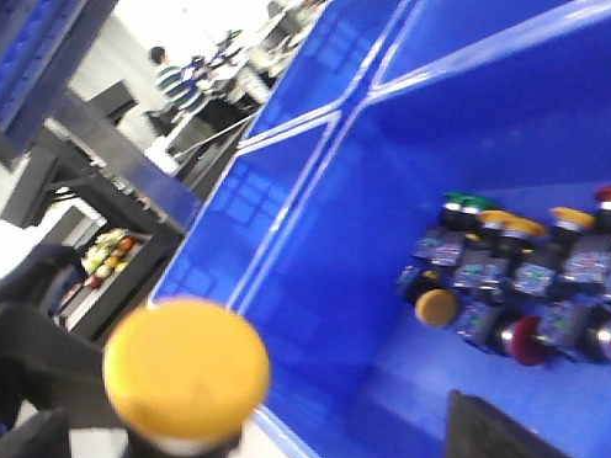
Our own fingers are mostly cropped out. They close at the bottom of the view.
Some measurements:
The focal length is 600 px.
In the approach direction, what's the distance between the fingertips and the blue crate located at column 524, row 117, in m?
0.389
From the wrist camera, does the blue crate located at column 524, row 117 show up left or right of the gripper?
right
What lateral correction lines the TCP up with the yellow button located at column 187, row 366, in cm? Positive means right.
-1.7
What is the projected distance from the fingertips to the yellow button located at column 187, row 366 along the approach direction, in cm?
3.6
